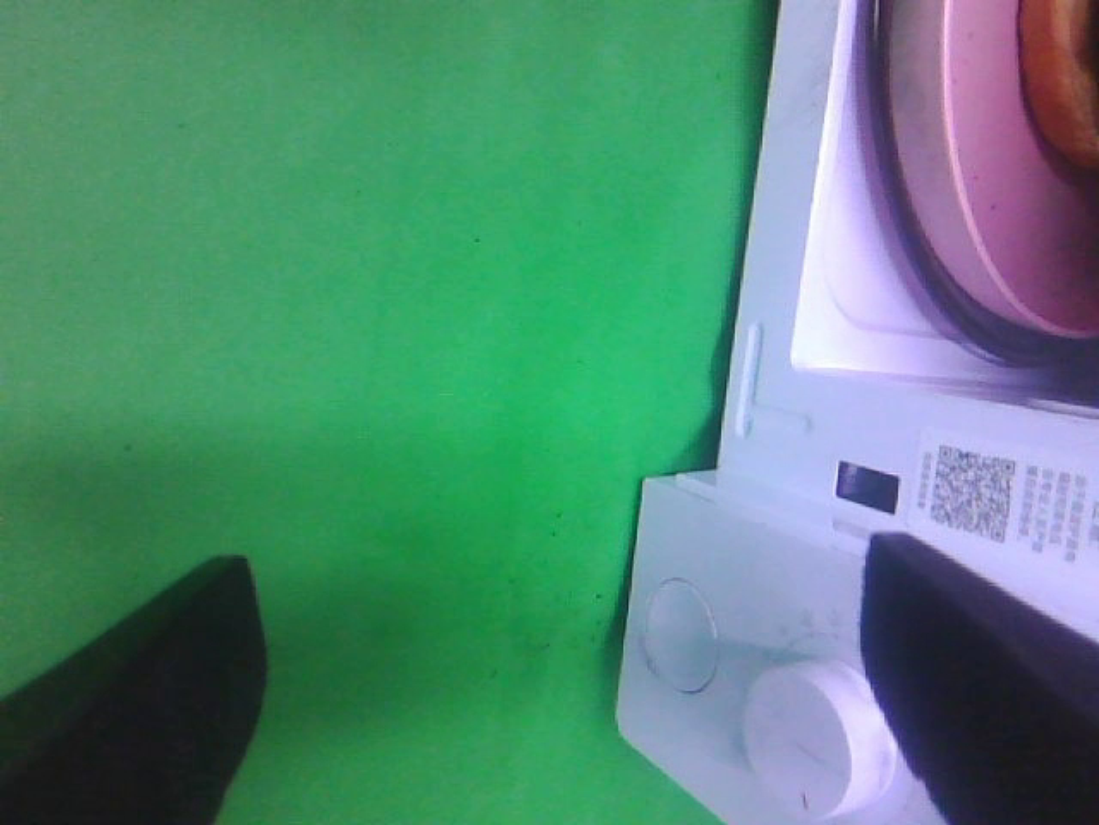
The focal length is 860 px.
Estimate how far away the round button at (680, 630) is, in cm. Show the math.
Real span ≈ 3.5 cm
Edge pixels: (680, 580), (680, 691)
Apparent span = 691 − 580 = 111 px
Depth = focal length × real span ÷ apparent span = 860 × 3.5 ÷ 111 = 27.1 cm
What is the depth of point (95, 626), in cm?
8.8
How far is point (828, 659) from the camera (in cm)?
23.0
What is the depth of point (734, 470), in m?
0.298
